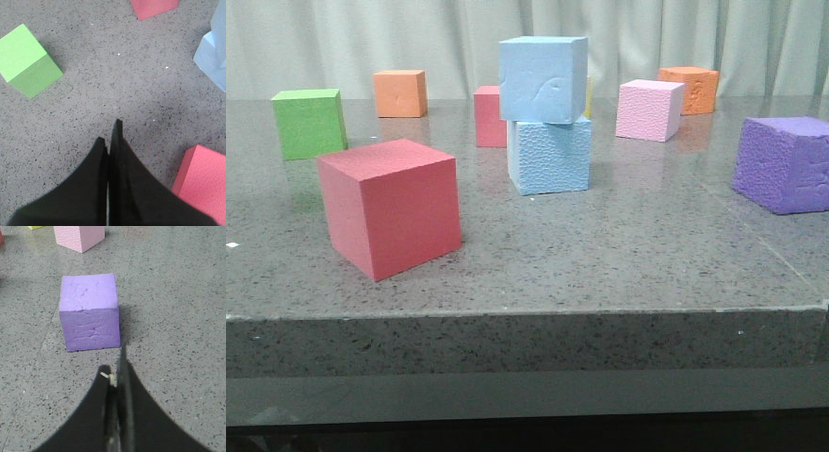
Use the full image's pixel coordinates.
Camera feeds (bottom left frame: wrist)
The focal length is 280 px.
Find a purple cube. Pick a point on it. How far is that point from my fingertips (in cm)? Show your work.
Where the fingertips would meet: pixel (118, 385), depth ≈ 11.7 cm
Purple cube: pixel (89, 311), depth ≈ 27.1 cm
Forward = object depth − fingertip depth = 27.1 − 11.7 = 15.4 cm
Right of the fingertips ≈ -2.3 cm
Down from the fingertips ≈ -2.9 cm
Distance = √(forward² + right² + down²) = √(15.4² + (-2.3)² + (-2.9)²) = 15.8 cm
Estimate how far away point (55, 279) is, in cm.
41.2
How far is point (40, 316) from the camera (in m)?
0.351
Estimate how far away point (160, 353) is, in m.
0.297
